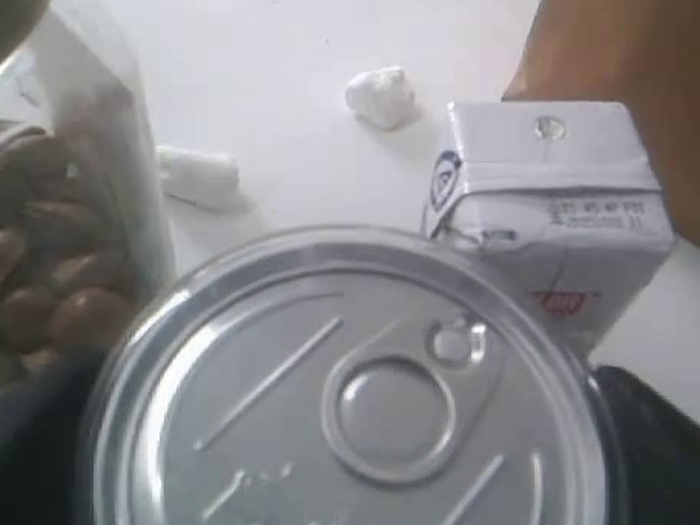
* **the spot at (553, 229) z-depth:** 0.15 meters
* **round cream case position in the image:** No round cream case in view
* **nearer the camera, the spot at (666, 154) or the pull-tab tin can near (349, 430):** The pull-tab tin can near (349, 430)
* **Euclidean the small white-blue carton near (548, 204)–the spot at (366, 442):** 0.08 meters
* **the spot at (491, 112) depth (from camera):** 0.17 meters
